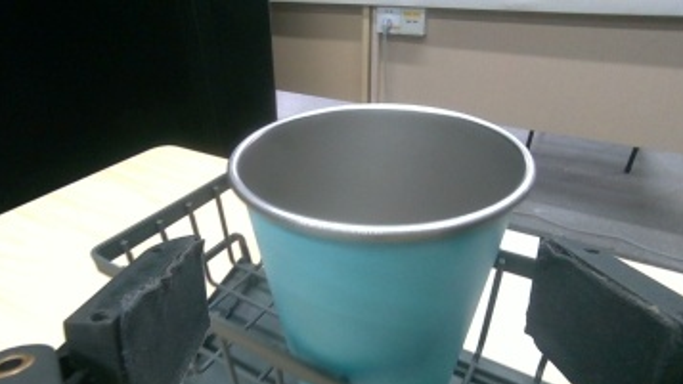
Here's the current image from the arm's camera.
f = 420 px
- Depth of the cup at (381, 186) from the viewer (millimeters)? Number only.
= 170
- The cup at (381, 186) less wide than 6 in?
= Yes
